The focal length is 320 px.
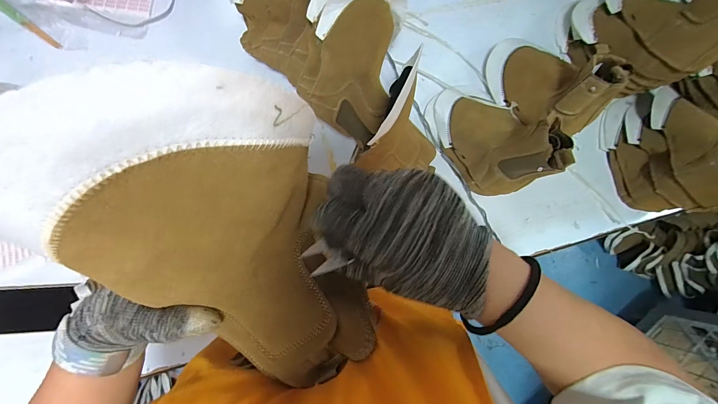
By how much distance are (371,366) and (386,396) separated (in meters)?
0.026

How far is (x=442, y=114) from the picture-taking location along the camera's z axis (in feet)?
2.130

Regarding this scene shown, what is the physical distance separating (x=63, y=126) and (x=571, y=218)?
2.598ft

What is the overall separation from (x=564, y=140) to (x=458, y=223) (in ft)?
1.461

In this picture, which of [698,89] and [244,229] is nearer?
[244,229]

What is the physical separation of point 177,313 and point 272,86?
0.524ft

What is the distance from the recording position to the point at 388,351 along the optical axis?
231 mm

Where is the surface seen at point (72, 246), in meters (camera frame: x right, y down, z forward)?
(-0.130, 0.020, 0.143)

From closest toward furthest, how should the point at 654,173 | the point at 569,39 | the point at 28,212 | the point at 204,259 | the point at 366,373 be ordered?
the point at 28,212, the point at 204,259, the point at 366,373, the point at 654,173, the point at 569,39

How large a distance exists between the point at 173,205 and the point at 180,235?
21mm

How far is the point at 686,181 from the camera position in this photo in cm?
57.1

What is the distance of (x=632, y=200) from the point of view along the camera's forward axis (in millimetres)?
673

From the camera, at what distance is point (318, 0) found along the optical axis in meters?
0.504

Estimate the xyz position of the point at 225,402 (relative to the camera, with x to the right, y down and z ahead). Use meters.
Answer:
(-0.094, 0.141, 0.222)

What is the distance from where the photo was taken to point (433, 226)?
0.190 m

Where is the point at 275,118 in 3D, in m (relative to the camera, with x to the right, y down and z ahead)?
(-0.040, -0.041, 0.153)

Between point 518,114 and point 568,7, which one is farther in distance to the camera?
point 568,7

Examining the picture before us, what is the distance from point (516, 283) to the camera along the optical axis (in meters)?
0.214

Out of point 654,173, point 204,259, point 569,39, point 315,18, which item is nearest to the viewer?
point 204,259

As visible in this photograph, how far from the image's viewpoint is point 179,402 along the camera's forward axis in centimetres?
22.5

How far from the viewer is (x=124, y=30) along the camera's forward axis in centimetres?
65.7

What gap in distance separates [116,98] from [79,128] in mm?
16

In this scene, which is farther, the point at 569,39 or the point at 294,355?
the point at 569,39
